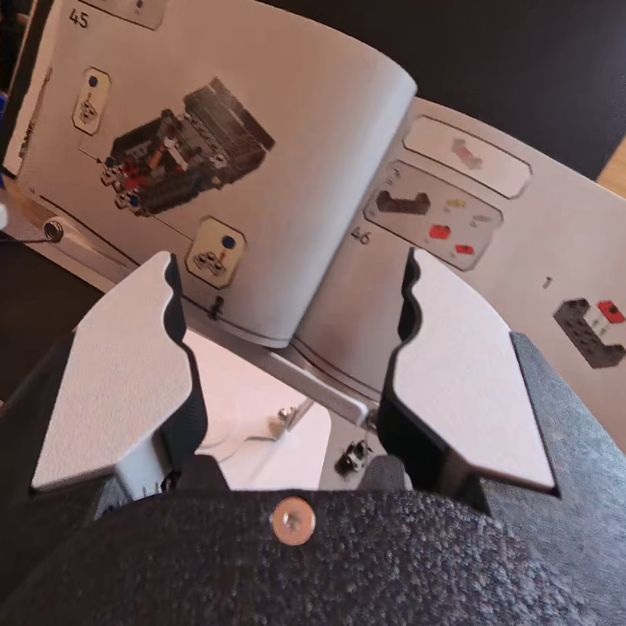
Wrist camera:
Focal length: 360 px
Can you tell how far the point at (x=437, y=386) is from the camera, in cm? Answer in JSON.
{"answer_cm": 7.8}
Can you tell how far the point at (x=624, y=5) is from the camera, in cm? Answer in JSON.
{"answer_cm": 13.1}
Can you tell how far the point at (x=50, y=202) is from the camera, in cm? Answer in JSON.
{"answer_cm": 17.6}
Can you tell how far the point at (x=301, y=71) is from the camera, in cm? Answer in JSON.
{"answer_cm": 12.7}
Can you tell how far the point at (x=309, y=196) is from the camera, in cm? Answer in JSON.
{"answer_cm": 14.1}
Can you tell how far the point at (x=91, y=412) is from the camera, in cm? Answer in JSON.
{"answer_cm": 6.9}
